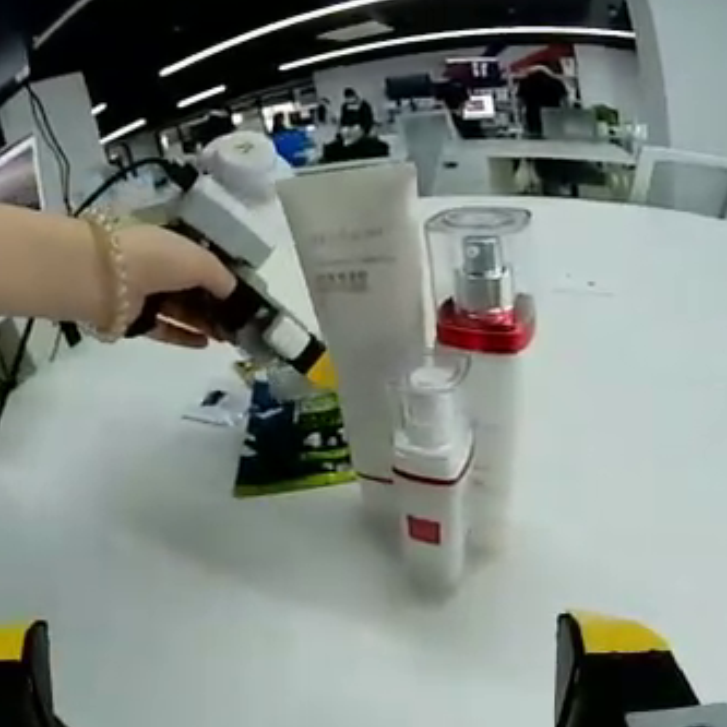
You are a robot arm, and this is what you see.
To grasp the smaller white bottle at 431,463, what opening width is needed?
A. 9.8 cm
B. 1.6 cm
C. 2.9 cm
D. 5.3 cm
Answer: C
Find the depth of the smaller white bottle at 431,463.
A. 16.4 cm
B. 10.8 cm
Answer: A
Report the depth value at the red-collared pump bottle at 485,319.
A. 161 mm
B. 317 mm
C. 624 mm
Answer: A
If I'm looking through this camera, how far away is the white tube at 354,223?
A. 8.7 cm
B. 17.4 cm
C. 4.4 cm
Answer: B
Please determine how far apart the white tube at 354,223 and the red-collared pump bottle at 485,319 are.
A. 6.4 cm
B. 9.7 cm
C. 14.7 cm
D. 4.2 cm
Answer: A
